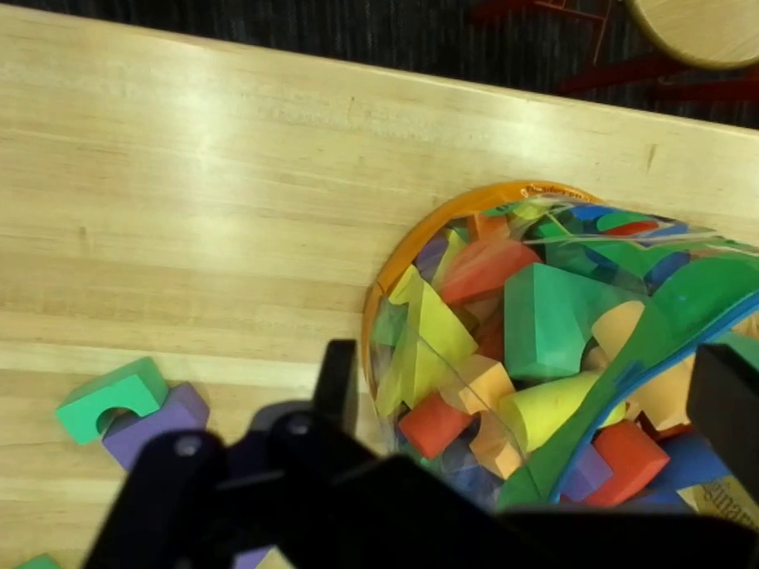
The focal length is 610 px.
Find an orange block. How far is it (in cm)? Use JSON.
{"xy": [434, 424], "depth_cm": 44.2}
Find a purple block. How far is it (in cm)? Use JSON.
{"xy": [183, 411], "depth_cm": 51.4}
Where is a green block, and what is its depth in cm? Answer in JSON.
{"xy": [132, 388], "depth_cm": 50.3}
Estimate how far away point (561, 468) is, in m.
0.293
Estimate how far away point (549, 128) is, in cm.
53.2
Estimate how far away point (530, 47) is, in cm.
149.0
